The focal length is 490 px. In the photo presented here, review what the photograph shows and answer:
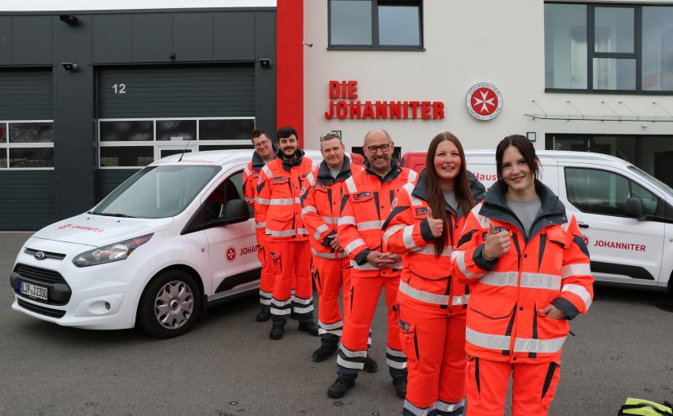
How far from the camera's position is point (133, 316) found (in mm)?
4625

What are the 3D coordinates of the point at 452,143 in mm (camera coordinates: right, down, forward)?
(664, -372, 2812)

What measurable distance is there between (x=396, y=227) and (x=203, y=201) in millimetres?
3029

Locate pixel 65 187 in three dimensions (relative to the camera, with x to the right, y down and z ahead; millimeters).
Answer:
(-6759, -519, 12250)

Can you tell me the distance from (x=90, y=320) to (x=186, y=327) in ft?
3.04

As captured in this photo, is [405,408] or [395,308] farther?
[395,308]

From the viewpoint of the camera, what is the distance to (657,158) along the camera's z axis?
12570mm

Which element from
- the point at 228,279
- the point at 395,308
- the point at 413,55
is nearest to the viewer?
the point at 395,308

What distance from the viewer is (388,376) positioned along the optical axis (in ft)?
13.1

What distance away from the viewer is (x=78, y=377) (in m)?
4.00

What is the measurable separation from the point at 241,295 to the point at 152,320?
3.96ft

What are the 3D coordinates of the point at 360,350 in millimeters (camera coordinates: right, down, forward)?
(173, 1039, 3582)

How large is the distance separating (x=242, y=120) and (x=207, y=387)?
930 centimetres

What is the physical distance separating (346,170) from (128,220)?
2407 mm

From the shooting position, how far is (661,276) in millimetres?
5930

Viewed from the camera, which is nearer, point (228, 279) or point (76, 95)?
point (228, 279)

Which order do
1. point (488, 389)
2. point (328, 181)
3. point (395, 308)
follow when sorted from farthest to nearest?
point (328, 181) > point (395, 308) > point (488, 389)

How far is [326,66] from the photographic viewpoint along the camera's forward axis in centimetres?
1195

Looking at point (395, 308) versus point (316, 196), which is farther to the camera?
point (316, 196)

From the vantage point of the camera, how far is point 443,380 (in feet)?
9.26

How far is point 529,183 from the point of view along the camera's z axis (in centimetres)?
237

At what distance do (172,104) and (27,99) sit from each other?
12.7ft

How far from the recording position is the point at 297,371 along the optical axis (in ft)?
13.6
